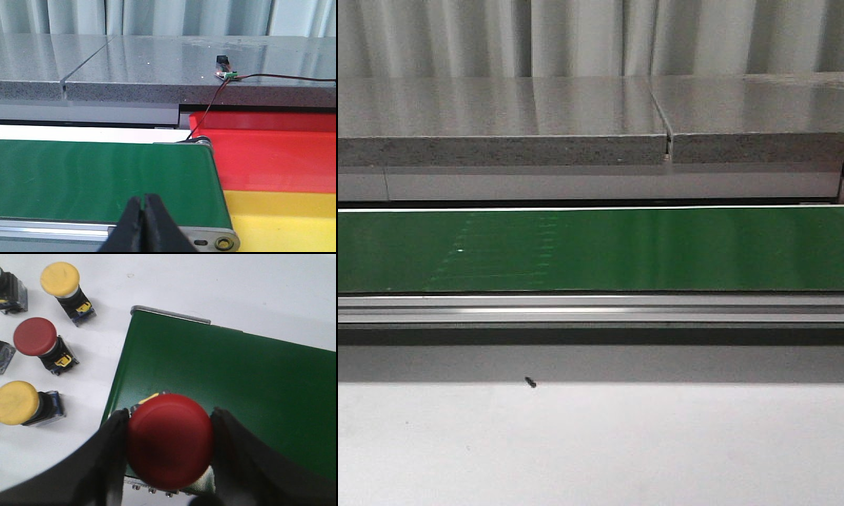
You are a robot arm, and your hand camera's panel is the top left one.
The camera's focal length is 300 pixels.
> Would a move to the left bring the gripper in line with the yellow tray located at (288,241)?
No
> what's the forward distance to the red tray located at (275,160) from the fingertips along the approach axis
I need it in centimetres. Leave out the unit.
34.6
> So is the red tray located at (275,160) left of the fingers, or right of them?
right
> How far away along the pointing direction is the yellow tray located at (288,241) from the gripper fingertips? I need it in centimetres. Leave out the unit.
17.4
